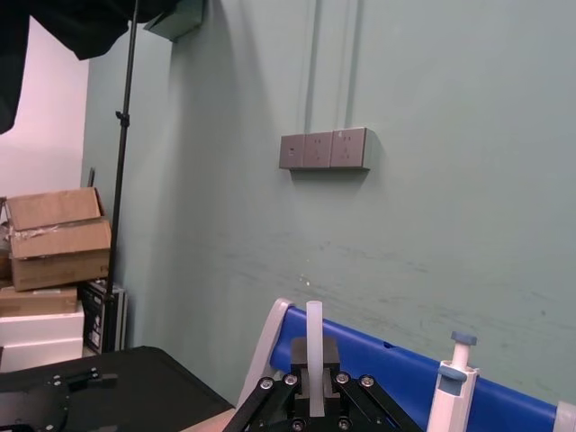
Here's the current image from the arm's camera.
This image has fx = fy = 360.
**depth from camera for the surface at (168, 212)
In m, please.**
1.452

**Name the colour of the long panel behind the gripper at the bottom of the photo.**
Bright blue

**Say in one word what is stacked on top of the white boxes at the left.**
Cardboard

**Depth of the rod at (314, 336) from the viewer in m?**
0.157

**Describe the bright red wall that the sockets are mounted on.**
The wall the sockets are mounted on is not red but a pale grey-green.

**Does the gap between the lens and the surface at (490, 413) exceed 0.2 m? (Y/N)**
Y

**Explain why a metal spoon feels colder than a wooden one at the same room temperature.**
Metal conducts heat away from your hand faster than wood does.

